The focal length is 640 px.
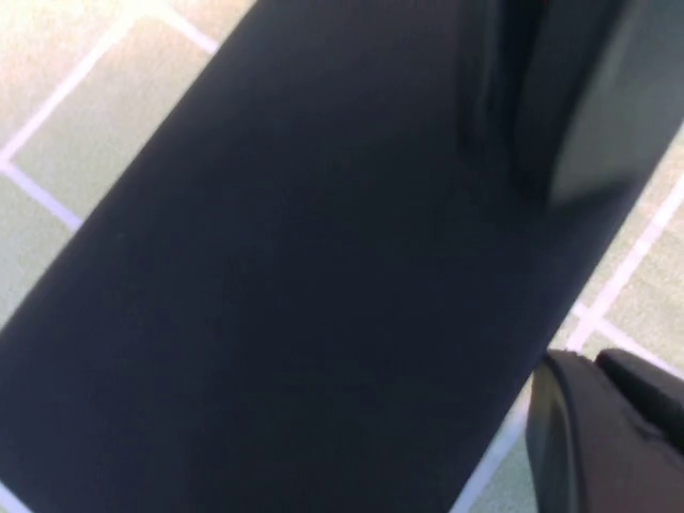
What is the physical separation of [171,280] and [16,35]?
97mm

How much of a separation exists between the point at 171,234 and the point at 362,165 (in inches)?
1.19

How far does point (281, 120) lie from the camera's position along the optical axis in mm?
99

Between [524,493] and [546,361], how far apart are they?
0.03m

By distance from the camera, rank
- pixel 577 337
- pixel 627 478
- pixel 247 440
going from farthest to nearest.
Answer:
pixel 577 337
pixel 247 440
pixel 627 478

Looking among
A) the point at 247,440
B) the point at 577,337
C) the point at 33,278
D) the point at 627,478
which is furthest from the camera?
the point at 33,278

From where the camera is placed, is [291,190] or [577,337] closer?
[291,190]

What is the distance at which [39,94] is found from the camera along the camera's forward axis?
0.15 metres

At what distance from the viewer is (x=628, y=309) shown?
120 mm

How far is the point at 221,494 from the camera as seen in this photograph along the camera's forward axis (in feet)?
0.29

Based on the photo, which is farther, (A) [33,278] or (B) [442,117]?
(A) [33,278]

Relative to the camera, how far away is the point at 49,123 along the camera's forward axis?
14.8 cm

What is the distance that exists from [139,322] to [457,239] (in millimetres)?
48

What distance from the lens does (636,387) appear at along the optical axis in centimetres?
9.5

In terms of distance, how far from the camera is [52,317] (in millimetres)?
93

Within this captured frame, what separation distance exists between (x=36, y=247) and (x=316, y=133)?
0.08 metres

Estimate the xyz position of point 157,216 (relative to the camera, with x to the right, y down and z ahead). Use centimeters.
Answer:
(-2.7, -0.7, 9.6)

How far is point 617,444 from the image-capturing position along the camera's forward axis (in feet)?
0.25

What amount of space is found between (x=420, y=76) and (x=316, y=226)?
0.094 feet

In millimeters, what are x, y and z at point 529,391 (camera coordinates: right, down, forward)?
(35, 23, 117)

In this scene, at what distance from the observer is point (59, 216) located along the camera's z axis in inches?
5.61

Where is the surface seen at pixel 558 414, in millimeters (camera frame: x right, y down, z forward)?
(30, 20, 88)

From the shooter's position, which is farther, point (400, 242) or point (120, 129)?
point (120, 129)
